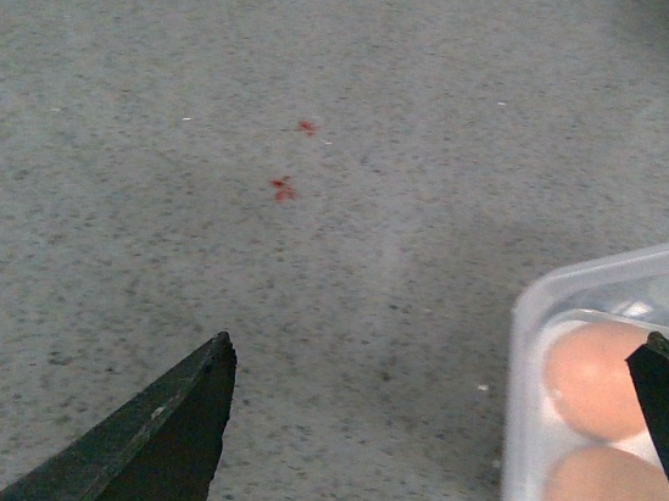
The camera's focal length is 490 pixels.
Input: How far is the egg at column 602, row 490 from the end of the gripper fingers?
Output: 8 centimeters
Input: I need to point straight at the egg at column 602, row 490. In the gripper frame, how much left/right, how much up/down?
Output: 5 centimeters right; 6 centimeters down
